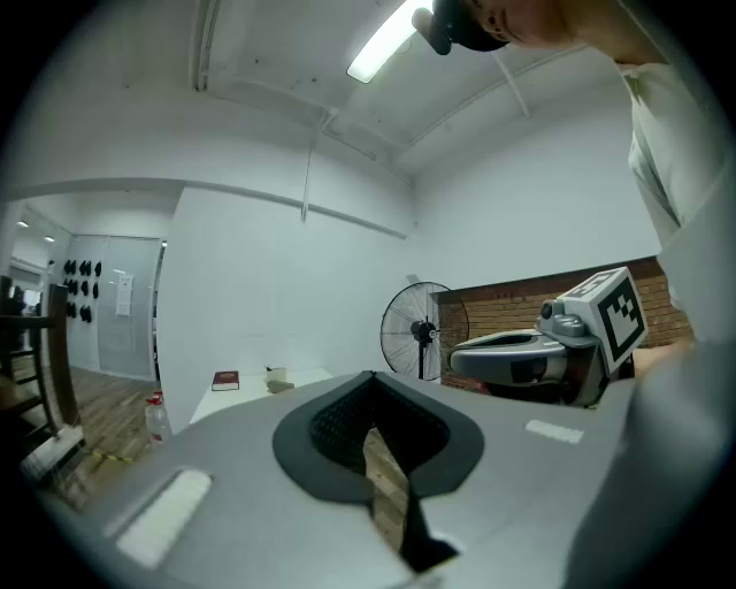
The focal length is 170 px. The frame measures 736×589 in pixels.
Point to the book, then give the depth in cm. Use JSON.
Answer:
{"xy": [224, 381], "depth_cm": 72.3}

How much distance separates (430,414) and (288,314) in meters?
1.267

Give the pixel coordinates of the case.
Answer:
(280, 388)

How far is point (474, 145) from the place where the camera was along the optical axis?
1409 mm

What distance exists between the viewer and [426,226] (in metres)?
1.916

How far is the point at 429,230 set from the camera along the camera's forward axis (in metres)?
1.878

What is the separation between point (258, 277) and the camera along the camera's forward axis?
1069mm

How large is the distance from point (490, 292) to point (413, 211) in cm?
133.0

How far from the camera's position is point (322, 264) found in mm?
1355

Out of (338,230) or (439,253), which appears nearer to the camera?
(338,230)

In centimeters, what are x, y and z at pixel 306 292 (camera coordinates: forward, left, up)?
(126.1, 47.5, 0.2)

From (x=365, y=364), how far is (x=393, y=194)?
184.9cm

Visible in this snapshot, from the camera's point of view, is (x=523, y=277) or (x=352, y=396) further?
(x=523, y=277)

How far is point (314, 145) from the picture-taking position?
130.6 cm

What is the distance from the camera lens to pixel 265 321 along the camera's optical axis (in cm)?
107.2

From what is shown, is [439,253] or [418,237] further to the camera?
[418,237]

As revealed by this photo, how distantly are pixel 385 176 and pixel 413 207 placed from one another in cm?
52.2

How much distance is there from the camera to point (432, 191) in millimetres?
1855

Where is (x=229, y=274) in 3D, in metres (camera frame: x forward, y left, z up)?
(0.956, 0.921, 0.123)
